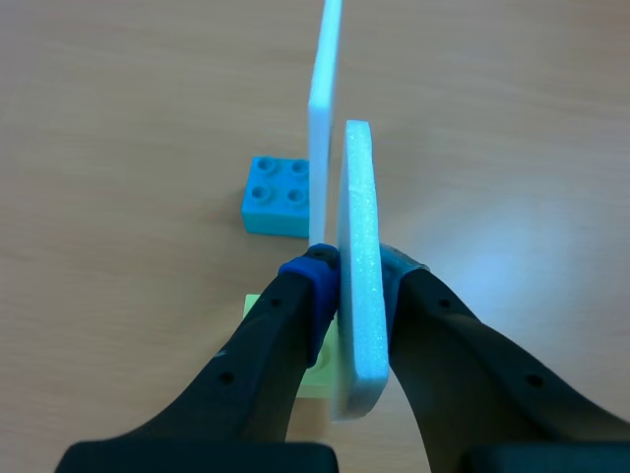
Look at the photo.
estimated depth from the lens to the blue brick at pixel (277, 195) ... 17.0 cm
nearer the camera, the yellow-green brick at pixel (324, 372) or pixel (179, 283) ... the yellow-green brick at pixel (324, 372)
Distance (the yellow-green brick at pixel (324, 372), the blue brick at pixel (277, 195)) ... 7.8 cm
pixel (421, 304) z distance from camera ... 8.9 cm
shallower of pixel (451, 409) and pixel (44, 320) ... pixel (451, 409)
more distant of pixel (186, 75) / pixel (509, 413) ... pixel (186, 75)
